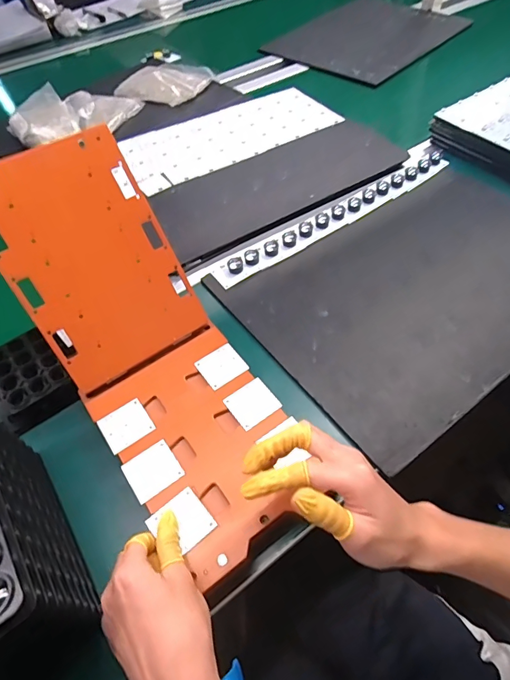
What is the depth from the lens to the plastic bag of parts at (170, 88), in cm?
94.2
